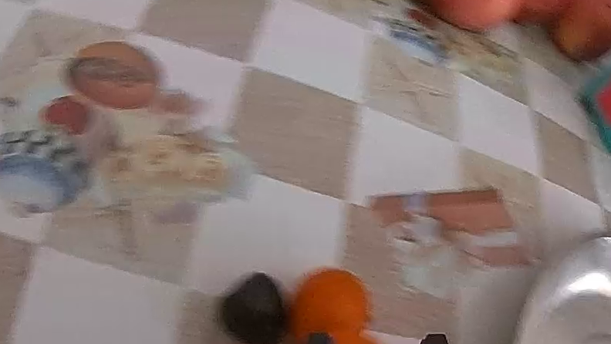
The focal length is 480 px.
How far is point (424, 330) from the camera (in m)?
0.223
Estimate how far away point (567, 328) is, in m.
0.266
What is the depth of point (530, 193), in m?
0.294
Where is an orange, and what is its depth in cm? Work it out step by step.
Location: (331, 299)
Endpoints: (290, 313), (367, 293)
Span in the image = √((367 - 290)² + (313 - 293)²) = 80 px
Actual span ≈ 3.1 cm
Depth = focal length × actual span / span in the image = 480 × 3.1 / 80 = 18.6 cm
